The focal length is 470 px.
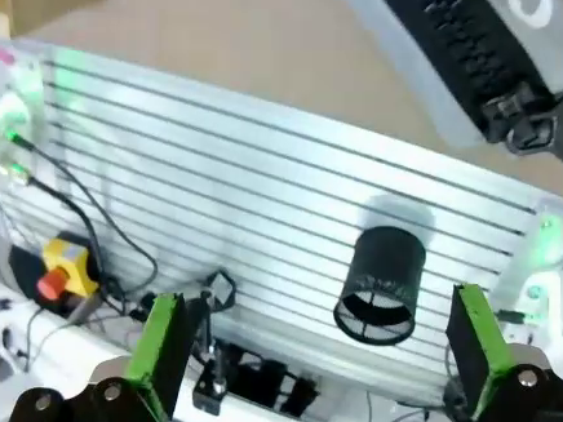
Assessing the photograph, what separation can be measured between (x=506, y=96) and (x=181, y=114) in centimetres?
39.5

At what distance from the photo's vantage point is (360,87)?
0.263 metres

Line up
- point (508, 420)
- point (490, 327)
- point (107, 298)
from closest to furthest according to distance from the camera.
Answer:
point (508, 420) < point (490, 327) < point (107, 298)

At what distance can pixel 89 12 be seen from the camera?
11.40 inches

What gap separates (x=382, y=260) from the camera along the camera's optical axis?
45.9 centimetres

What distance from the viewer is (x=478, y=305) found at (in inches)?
4.71

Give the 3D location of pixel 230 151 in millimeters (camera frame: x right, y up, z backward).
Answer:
(-55, 64, -504)

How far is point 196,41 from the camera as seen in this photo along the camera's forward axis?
28.0 centimetres

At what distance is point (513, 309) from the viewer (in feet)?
1.539

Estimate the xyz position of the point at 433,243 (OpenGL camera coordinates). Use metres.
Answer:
(0.161, -0.035, -0.484)

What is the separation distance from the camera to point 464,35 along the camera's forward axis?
0.144 m

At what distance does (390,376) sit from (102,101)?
1.773 feet

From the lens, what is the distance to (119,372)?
10.5 centimetres

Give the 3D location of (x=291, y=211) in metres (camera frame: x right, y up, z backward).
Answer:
(0.011, 0.000, -0.524)

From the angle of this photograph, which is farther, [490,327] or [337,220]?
[337,220]

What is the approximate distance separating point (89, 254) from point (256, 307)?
0.274 meters

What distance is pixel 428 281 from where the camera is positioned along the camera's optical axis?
1.701 ft

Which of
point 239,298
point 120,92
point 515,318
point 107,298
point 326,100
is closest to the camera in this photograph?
point 326,100

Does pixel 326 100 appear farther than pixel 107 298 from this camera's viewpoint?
No

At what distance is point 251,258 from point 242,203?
0.087 meters

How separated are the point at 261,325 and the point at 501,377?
597 millimetres

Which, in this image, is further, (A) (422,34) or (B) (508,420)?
(A) (422,34)

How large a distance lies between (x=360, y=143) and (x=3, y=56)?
1.521ft
